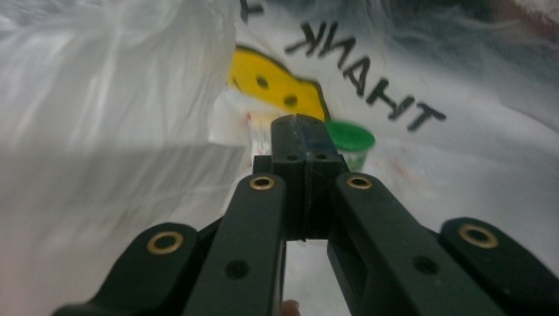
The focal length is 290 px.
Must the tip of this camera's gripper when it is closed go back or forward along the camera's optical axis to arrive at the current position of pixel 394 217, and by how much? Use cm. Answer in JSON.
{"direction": "back", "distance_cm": 4.4}

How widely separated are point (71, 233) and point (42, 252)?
0.017 metres

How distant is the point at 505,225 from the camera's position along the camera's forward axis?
0.690ft

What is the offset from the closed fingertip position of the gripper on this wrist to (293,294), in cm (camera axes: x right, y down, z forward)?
(0.3, 8.4, 6.0)

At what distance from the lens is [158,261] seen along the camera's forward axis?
0.182 feet

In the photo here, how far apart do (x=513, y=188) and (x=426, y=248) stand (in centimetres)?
24.9

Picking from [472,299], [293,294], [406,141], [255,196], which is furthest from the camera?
[406,141]

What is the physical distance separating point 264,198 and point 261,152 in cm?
18.6

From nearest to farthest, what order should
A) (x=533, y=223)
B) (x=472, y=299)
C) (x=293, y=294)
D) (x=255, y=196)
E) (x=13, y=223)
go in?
(x=472, y=299) < (x=255, y=196) < (x=293, y=294) < (x=13, y=223) < (x=533, y=223)

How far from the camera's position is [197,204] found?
0.217 meters

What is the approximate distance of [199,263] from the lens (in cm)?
6.1

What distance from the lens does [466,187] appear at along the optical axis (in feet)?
0.777

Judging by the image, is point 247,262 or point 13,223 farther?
point 13,223

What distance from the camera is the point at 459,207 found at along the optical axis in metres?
0.221

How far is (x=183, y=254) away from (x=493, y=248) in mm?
62

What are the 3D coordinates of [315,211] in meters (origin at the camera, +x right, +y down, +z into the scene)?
(0.011, 0.016, 0.088)

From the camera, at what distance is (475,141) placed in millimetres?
283

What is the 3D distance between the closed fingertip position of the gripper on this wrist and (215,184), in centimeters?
13.9

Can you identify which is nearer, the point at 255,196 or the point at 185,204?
the point at 255,196

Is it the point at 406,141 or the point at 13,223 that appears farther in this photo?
the point at 406,141

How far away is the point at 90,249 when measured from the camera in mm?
181

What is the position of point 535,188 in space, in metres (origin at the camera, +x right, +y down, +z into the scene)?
(0.216, 0.026, 0.239)

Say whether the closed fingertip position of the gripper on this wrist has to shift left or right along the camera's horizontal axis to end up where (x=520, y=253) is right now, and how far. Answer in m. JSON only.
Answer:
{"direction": "right", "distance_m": 0.042}

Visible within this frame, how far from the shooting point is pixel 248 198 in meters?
0.072

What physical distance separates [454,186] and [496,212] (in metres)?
0.034

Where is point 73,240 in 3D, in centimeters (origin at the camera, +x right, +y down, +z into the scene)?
(-13.4, 5.3, 18.5)
